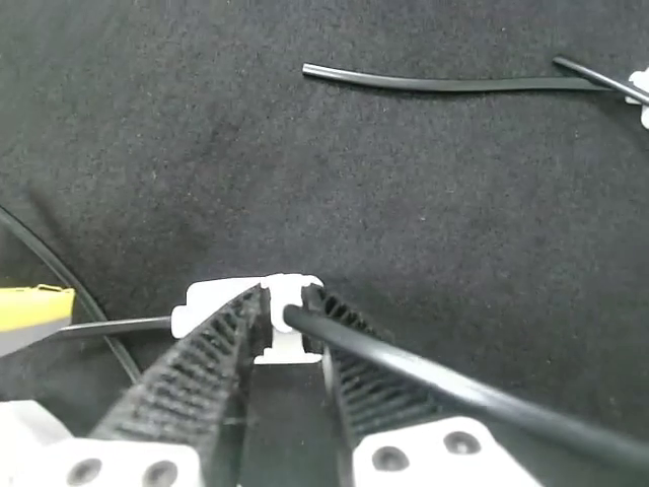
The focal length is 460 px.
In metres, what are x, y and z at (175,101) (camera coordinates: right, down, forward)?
(-0.061, -0.058, 0.198)

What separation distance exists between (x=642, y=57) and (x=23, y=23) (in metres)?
0.269

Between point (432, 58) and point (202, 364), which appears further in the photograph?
point (432, 58)

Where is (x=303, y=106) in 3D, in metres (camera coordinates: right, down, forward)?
(-0.006, -0.054, 0.192)

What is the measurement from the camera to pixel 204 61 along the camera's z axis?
0.657 feet

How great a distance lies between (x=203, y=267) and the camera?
0.182m

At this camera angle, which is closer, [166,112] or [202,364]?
[202,364]

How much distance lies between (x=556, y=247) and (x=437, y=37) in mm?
97

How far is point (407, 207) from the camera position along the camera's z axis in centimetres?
18.0

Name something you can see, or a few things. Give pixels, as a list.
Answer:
- white outlet socket (218, 305)

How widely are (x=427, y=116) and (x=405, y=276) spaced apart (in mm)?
66

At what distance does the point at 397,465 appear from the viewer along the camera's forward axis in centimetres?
7.7

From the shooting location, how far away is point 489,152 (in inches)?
7.13

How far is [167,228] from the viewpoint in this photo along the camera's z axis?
186 mm

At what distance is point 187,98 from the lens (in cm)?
19.7

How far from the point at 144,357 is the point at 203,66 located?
4.85 inches

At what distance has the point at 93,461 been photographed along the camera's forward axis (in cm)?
7.4

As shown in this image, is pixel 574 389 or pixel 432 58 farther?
pixel 432 58
